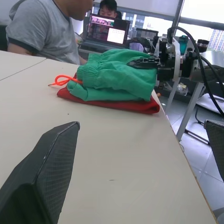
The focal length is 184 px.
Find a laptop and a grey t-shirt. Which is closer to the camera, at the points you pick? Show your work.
Laptop: at (108, 31), depth ≈ 135.8 cm
Grey t-shirt: at (49, 28), depth ≈ 82.8 cm
Depths: 82.8 < 135.8
Closer: grey t-shirt
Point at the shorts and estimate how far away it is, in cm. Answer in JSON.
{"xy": [115, 74], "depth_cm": 38.1}
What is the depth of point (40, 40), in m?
0.817
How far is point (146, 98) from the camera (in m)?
0.393
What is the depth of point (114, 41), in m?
1.382
